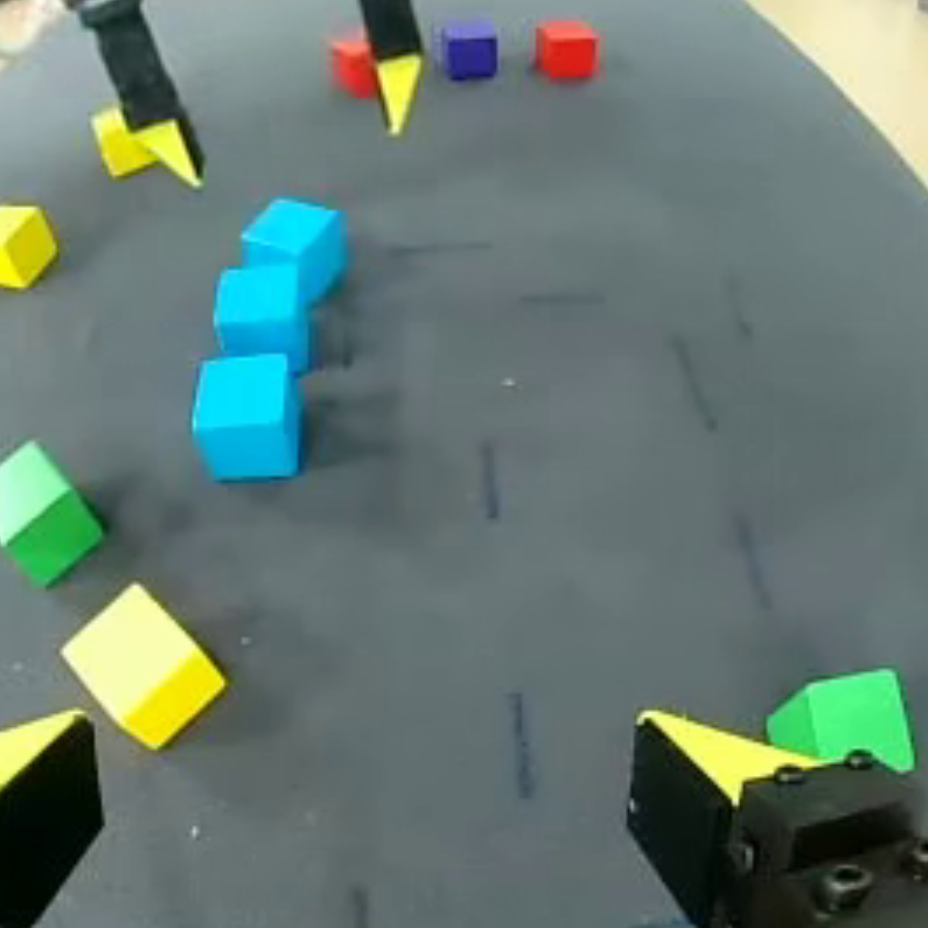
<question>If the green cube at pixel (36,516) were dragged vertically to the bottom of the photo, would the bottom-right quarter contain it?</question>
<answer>No.</answer>
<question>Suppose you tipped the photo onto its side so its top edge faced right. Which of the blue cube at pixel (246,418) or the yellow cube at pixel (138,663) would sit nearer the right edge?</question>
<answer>The blue cube.</answer>
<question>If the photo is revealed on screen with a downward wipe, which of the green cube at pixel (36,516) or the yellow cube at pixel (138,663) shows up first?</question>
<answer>The green cube.</answer>
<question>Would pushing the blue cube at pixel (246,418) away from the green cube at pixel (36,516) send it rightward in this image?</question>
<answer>Yes.</answer>
